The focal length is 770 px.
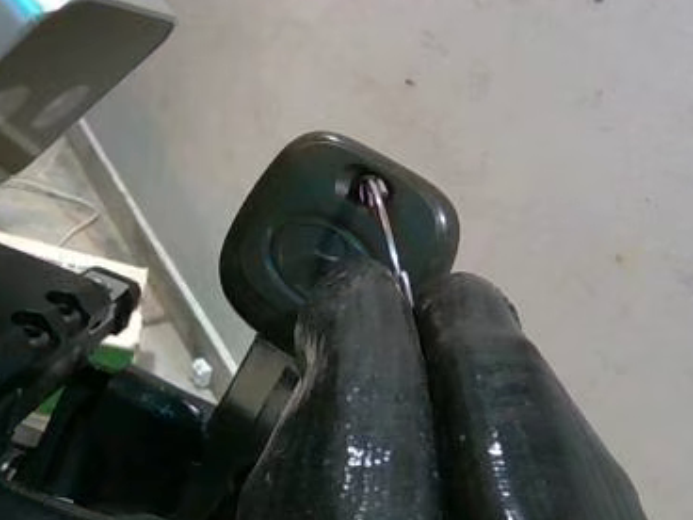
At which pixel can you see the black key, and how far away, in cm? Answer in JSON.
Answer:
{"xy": [317, 227], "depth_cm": 12.0}

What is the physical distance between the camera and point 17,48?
0.084 m

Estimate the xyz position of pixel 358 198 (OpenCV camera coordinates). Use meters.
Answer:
(0.002, -0.009, 0.120)

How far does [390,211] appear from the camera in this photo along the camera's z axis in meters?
0.119

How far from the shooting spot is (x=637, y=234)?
0.693 metres

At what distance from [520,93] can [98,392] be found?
72.1 centimetres

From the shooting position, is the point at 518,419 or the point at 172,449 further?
the point at 172,449

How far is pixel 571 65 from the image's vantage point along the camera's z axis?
0.741 meters

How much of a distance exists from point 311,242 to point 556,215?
0.679 metres

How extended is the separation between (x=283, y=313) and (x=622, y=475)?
0.067 metres

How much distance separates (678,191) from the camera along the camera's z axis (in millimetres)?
658

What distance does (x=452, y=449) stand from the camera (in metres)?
0.065

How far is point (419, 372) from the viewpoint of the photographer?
0.237 ft

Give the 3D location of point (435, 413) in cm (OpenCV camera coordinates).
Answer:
(0.8, 1.4, 7.0)

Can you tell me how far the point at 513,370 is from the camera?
0.232 feet

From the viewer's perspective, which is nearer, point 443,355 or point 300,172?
point 443,355
